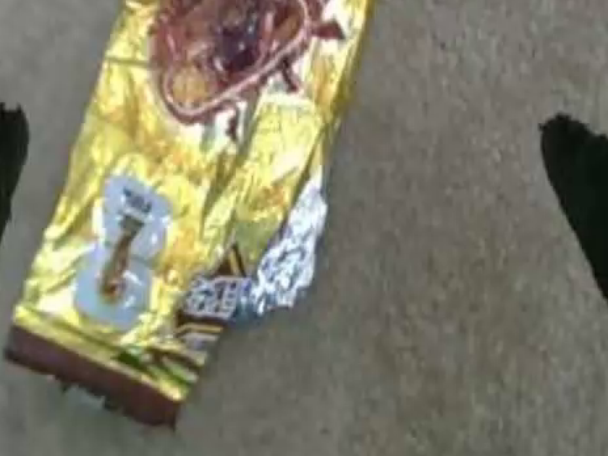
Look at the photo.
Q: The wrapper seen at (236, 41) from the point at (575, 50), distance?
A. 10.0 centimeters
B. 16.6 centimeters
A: A.
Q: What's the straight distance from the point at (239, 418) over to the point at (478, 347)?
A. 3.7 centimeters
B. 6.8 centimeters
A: B.
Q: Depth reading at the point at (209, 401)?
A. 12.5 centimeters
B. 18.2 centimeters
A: B.
